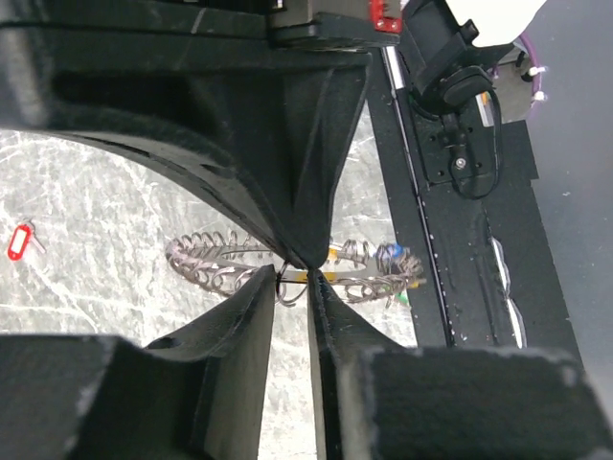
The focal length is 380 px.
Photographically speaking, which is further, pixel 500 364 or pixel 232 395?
pixel 232 395

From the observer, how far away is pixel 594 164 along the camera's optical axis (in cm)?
38.7

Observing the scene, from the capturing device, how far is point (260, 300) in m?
0.11

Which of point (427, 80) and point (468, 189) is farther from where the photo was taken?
point (468, 189)

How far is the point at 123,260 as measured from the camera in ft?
1.54

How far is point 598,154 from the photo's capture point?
15.26 inches

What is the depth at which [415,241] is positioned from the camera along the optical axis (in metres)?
0.41

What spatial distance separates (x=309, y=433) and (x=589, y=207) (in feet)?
1.25

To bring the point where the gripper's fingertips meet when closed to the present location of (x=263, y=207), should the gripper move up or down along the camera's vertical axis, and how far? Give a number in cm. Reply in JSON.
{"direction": "up", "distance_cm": 2.5}

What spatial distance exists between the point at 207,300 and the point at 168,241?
89 millimetres

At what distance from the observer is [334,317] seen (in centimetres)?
9.4

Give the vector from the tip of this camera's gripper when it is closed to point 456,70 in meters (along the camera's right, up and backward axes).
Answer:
(0.128, 0.148, -0.151)

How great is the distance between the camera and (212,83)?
0.07 metres

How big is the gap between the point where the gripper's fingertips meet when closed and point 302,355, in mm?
297

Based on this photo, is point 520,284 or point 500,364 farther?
point 520,284

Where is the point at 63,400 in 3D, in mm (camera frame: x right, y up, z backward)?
(-20, -14, -31)

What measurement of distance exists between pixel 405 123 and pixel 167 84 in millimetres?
398

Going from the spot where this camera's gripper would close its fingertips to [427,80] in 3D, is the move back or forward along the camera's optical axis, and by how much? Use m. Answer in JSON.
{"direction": "forward", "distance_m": 0.156}

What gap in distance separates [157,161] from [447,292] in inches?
14.56

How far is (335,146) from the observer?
0.425 feet

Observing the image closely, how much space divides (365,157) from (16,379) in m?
0.42

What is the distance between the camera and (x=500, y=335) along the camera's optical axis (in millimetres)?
387

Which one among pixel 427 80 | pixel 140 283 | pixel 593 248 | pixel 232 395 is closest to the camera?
pixel 232 395

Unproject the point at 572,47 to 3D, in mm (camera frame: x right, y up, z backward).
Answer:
(289, 200, -402)

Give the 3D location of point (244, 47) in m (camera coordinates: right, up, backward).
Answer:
(-0.012, 0.037, -0.074)

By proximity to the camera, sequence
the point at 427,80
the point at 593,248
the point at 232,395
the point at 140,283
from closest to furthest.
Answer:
the point at 232,395, the point at 427,80, the point at 593,248, the point at 140,283

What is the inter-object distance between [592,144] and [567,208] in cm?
7.3
